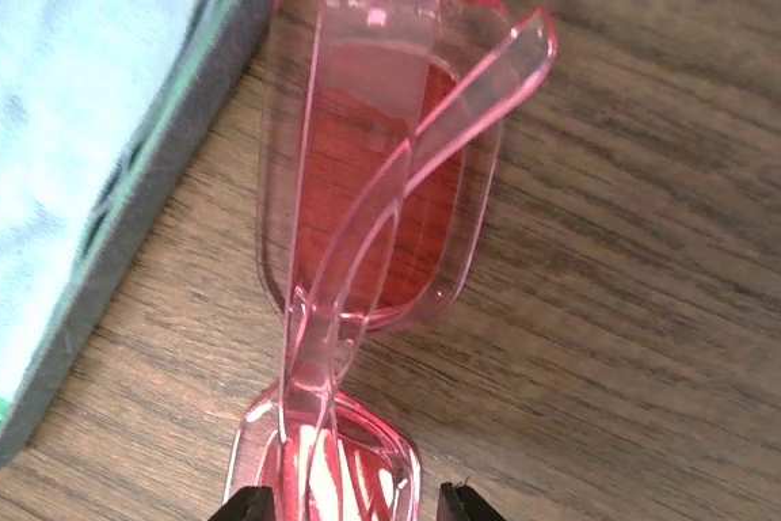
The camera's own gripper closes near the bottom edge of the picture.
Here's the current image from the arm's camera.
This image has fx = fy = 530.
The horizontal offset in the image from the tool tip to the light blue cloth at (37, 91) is 2.8in left.
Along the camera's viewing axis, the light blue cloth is 4.6in out.
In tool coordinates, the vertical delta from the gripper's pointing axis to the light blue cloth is 2.7in up.
